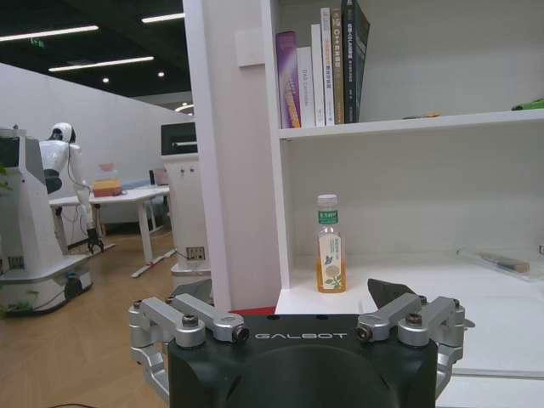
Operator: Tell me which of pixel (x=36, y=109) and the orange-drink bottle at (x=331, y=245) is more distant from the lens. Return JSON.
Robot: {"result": "pixel (x=36, y=109)"}
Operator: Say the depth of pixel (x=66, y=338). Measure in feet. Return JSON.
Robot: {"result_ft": 6.8}
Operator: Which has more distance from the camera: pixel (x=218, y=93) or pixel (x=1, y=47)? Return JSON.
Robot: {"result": "pixel (x=1, y=47)"}
